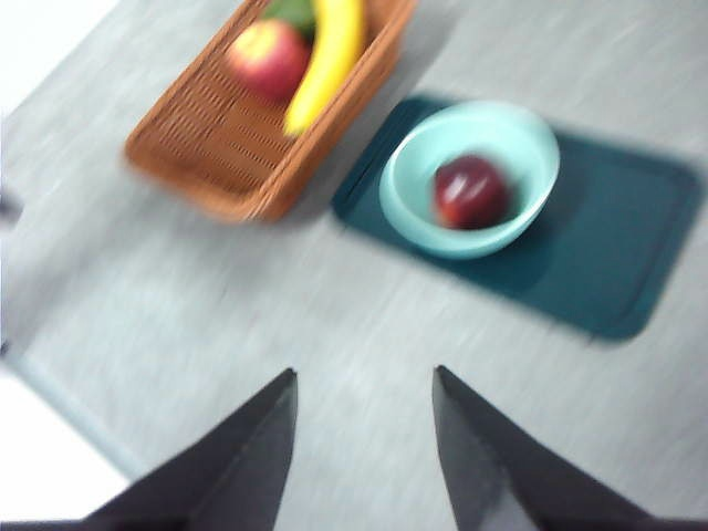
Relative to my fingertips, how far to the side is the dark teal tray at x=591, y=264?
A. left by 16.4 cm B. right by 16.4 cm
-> B
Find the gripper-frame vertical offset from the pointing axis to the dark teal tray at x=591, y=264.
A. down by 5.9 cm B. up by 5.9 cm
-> A
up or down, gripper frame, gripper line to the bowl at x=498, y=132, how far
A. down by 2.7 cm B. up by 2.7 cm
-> B
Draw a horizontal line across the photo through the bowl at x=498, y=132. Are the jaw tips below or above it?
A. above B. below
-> B
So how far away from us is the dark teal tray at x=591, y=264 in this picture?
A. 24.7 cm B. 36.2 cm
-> B
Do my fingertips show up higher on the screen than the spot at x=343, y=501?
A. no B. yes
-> B
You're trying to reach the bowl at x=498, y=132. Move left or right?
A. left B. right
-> B
